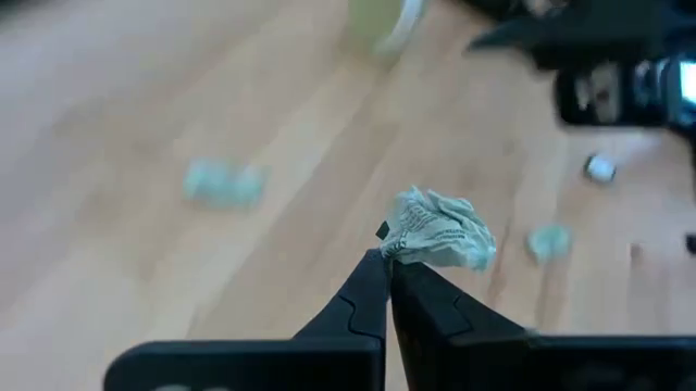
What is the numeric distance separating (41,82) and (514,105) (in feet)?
1.59

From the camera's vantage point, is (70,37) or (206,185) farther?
(70,37)

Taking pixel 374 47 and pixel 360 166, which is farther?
pixel 374 47

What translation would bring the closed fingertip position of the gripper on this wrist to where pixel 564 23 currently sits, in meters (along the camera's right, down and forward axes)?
(0.081, -0.094, 0.038)

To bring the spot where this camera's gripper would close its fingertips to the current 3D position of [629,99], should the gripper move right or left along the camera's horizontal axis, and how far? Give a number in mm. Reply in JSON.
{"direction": "right", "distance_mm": 132}

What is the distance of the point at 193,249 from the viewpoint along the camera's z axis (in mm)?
253

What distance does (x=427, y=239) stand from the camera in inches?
4.01

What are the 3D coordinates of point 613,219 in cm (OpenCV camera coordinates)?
(29.5, 2.3, 39.1)

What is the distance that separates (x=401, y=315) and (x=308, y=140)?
0.26 m

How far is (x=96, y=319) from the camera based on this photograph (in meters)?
0.22

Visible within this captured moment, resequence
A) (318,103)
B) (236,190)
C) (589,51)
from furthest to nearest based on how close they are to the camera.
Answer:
(318,103) > (236,190) > (589,51)

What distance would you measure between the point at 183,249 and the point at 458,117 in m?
0.31

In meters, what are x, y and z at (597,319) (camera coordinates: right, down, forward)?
(0.226, 0.111, 0.320)

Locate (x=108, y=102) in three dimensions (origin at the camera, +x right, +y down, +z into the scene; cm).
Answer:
(-20.3, -8.1, 29.1)

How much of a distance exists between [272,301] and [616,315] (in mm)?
317

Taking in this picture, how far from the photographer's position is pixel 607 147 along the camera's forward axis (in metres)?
0.45

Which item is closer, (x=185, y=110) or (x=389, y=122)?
(x=185, y=110)

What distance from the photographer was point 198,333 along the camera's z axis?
22.9 cm

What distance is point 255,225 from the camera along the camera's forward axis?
275 mm

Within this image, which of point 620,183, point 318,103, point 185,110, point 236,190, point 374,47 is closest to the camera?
point 236,190

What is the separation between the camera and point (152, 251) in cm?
24.5

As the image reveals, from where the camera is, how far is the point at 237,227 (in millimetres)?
270

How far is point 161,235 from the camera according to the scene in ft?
0.83

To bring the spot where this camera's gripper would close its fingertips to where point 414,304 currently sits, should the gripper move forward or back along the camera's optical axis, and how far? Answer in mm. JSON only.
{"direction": "back", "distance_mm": 34}

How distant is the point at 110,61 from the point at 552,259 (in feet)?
1.48

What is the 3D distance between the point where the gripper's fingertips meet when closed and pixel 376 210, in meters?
0.20

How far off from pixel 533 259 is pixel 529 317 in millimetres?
59
